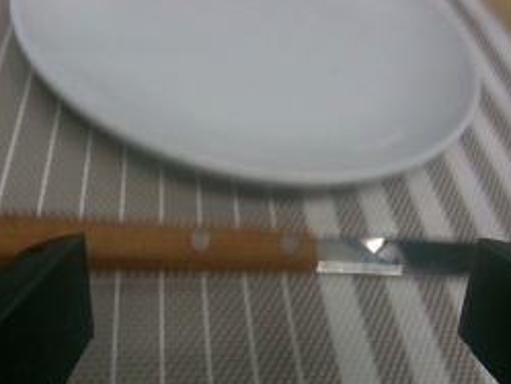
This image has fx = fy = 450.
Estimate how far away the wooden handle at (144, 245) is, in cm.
13.4
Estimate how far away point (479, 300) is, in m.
0.092
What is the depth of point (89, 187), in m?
0.150
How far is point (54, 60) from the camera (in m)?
0.163
